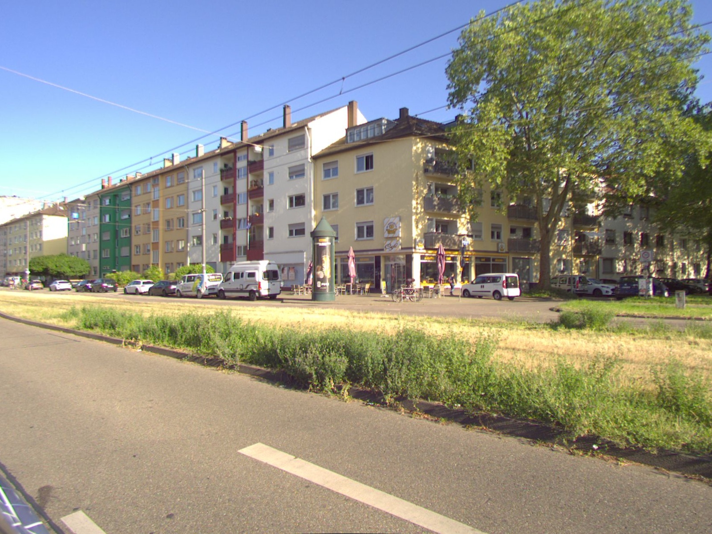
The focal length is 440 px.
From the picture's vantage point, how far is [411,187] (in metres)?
34.9

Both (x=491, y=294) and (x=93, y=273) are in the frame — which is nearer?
(x=491, y=294)

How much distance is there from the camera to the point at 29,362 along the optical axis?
25.1 ft

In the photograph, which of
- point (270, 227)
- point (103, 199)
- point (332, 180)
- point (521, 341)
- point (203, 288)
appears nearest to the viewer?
point (521, 341)

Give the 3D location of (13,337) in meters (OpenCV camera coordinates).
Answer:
(-8.52, 1.71, 10.93)

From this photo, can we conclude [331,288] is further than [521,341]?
Yes

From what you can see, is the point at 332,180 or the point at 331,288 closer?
the point at 331,288

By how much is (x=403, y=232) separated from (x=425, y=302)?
934cm

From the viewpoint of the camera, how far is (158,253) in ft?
197

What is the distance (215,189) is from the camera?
171 feet

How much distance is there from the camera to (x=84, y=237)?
7868 centimetres

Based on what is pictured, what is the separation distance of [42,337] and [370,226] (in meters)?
32.1

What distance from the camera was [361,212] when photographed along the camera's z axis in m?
38.1

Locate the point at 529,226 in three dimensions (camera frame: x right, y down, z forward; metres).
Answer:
(16.26, -3.70, 41.95)

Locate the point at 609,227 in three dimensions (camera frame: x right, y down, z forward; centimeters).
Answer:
(2766, -424, 4890)

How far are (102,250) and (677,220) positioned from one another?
8091 centimetres

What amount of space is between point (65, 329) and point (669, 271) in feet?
210

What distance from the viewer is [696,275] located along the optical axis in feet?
195

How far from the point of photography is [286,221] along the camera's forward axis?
4349cm

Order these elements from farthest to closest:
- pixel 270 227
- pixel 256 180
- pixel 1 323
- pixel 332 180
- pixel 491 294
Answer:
1. pixel 256 180
2. pixel 270 227
3. pixel 332 180
4. pixel 491 294
5. pixel 1 323

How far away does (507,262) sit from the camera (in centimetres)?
4018

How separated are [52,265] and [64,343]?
75316 mm

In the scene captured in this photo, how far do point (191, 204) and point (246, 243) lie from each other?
12.3 meters
